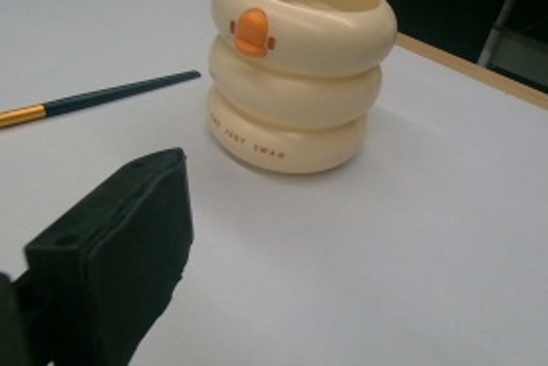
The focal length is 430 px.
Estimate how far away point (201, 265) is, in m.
0.195
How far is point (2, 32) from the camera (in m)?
0.319
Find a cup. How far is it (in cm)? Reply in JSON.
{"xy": [304, 20], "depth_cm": 20.3}
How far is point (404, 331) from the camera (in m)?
0.190
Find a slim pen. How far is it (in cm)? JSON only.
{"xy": [88, 100], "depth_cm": 26.9}
